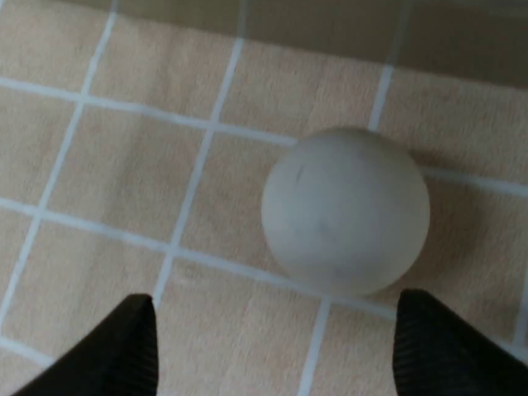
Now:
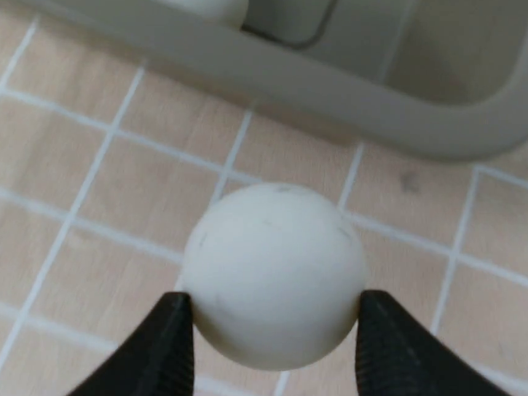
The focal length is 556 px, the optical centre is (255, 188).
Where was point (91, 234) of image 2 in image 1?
[199, 267]
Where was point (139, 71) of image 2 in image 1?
[237, 43]
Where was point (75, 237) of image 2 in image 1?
[180, 274]
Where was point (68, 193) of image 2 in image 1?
[167, 216]
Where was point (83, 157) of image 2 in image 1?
[181, 167]
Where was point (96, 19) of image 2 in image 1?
out of view
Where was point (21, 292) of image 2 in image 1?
hidden
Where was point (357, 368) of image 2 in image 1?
on the gripper
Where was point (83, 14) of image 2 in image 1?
out of view
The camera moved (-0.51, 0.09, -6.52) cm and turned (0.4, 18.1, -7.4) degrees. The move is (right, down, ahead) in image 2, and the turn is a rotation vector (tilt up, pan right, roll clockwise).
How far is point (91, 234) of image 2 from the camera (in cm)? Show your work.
Match in image 1: (199, 267)
Lens distortion: small
Corrected for the turn = (199, 267) rotated by (-0.4, -18.1, 7.4) degrees = (-2, 258)
Parallax in x = -2 - 91 = -93 px
Pixels from centre = -2 - 255 = -257 px
Depth = (focal length * move right - pixels from centre * move ahead) / parallax = (556 * (-0.51) - (-257) * (-6.52)) / (-93) = (-283.56 - 1675.64) / (-93) = -1959.2 / (-93) = 21.1 cm
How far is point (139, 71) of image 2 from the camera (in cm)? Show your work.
Match in image 1: (237, 43)
Lens distortion: small
Corrected for the turn = (237, 43) rotated by (-0.4, -18.1, 7.4) degrees = (74, 26)
Parallax in x = 74 - 139 = -65 px
Pixels from centre = 74 - 255 = -181 px
Depth = (focal length * move right - pixels from centre * move ahead) / parallax = (556 * (-0.51) - (-181) * (-6.52)) / (-65) = (-283.56 - 1180.12) / (-65) = -1463.68 / (-65) = 22.5 cm
